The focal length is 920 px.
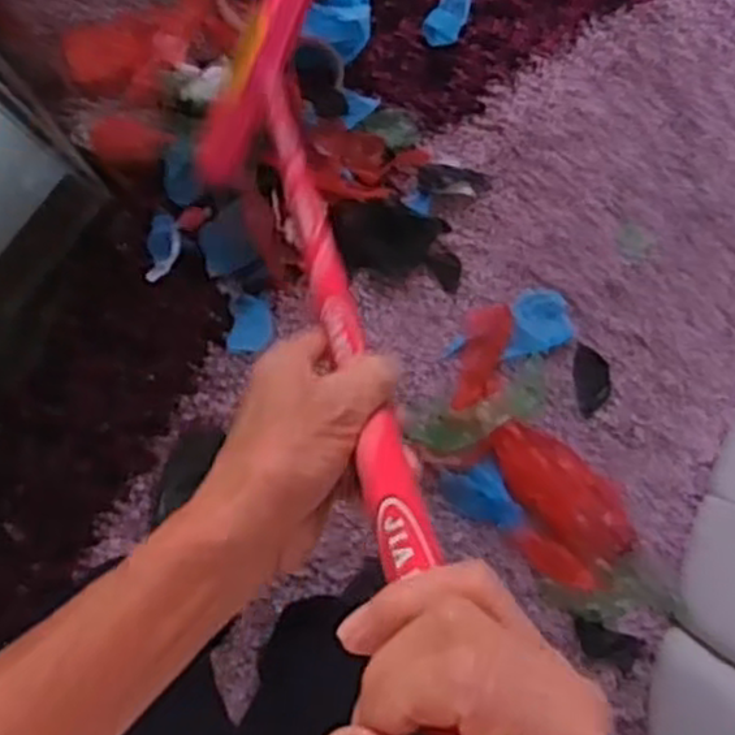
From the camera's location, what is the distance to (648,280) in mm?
1273

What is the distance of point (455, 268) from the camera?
121.2 centimetres

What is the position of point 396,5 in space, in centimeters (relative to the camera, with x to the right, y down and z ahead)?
(3.8, -48.2, 117.8)

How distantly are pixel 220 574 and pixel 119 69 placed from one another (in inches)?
34.88

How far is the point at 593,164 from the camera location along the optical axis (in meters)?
1.25

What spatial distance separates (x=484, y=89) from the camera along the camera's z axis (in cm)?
121.9

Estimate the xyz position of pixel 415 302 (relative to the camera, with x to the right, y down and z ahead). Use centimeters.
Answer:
(6.4, -9.0, 122.4)

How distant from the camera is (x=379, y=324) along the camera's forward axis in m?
1.22

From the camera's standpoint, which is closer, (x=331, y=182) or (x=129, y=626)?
(x=129, y=626)

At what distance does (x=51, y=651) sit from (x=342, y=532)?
900 mm

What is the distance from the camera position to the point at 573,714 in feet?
0.91

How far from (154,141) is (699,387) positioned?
802 mm

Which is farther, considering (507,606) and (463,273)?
(463,273)

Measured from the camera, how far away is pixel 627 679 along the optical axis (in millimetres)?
1307

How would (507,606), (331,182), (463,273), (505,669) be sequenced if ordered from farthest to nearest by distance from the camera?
(463,273), (331,182), (507,606), (505,669)

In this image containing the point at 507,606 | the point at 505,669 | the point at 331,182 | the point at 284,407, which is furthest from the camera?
the point at 331,182

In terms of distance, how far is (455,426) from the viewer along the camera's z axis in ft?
3.98

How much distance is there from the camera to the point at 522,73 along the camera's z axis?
48.16 inches

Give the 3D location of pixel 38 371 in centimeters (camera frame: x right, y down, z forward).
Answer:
(-40.2, 0.1, 114.2)

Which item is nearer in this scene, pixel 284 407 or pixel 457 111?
pixel 284 407

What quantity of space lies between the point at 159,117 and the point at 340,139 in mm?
228

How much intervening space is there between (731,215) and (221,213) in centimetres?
70.9

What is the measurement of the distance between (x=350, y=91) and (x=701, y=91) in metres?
0.51
